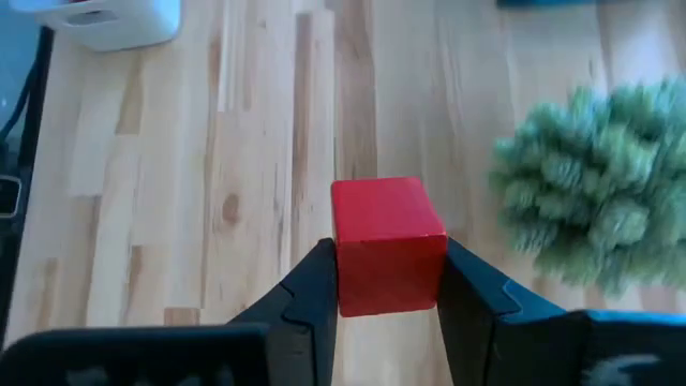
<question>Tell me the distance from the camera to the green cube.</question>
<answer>I don't see a green cube.</answer>
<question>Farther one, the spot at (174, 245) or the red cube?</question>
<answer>The spot at (174, 245).</answer>
